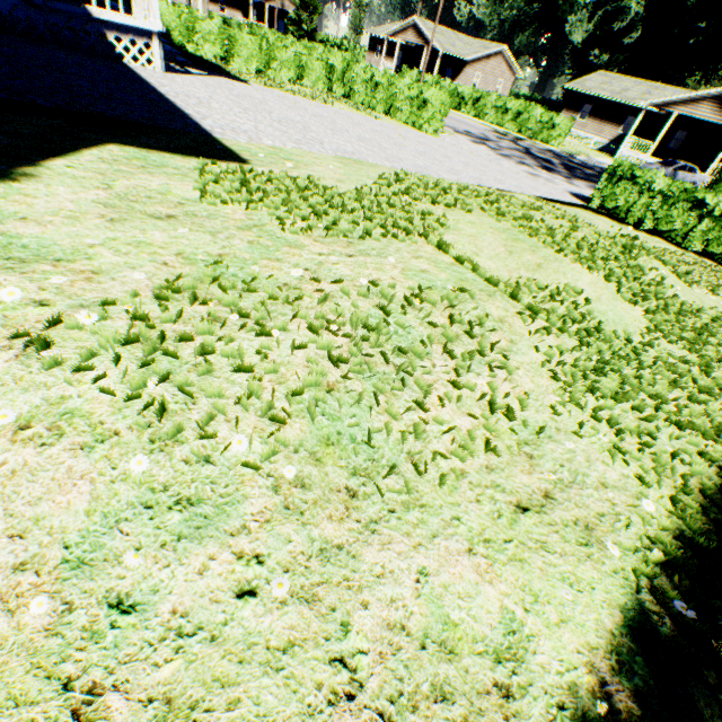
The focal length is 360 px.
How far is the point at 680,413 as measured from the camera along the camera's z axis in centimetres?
321

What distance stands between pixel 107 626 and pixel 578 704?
6.16 feet

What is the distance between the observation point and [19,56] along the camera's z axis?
599 centimetres

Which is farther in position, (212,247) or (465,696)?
(212,247)

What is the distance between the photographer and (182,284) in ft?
7.54

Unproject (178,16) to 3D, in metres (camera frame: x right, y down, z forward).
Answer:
(-9.22, -17.44, 18.27)

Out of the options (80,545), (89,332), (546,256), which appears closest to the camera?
(80,545)

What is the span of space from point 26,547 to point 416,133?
21.4 metres

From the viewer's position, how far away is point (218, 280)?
256 centimetres

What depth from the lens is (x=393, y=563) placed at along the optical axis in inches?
69.0

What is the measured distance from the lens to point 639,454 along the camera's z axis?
2715mm

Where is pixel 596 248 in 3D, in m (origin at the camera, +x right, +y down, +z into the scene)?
(3.57, -1.70, 5.48)

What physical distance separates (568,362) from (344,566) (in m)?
2.85

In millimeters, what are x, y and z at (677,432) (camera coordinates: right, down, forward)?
(2738, 620, 3123)

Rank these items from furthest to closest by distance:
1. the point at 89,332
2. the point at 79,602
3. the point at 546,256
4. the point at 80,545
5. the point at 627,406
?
the point at 546,256 → the point at 627,406 → the point at 89,332 → the point at 80,545 → the point at 79,602

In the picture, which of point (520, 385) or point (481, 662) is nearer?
point (481, 662)

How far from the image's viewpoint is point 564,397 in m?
3.07

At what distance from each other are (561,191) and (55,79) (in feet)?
58.7

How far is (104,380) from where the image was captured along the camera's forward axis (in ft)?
5.67

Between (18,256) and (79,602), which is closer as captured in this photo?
(79,602)

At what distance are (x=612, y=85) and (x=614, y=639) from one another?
55671mm

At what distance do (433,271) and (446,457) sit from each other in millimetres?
1906

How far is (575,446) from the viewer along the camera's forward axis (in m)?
2.69
